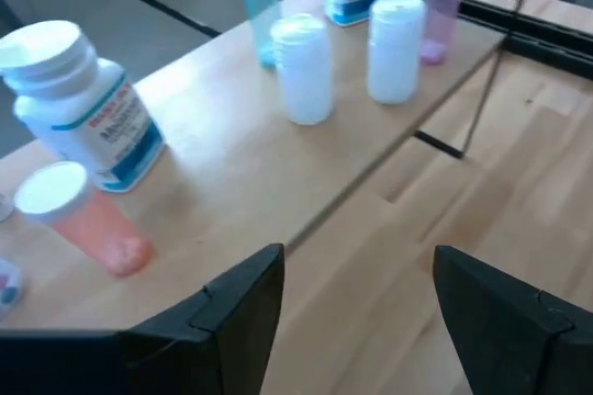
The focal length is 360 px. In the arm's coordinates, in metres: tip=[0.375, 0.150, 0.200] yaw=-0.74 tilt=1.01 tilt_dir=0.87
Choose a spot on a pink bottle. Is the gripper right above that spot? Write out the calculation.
Pink bottle: pixel (59, 201)
Where the gripper would land: (362, 391)
Gap right in the picture ≈ -0.115 m
Gap up in the picture ≈ 0.029 m
Picture right, in the arm's axes = (cos(yaw), sin(yaw)) = (cos(-0.74), sin(-0.74)) = (0.738, -0.674)
Picture up, in the arm's axes = (-sin(yaw), cos(yaw)) = (0.674, 0.738)
Move = gap right × picture right + gap up × picture up = -0.115 × (0.738, -0.674) + 0.029 × (0.674, 0.738) = (-0.065, 0.099) m
Target = tip + move = (0.375, 0.150) + (-0.065, 0.099) = (0.310, 0.249) m
Length of the move = √((-0.065)² + 0.099²) = 0.118 m
Lined up (within 0.02 m)? 0.118 ≥ 0.02, so no
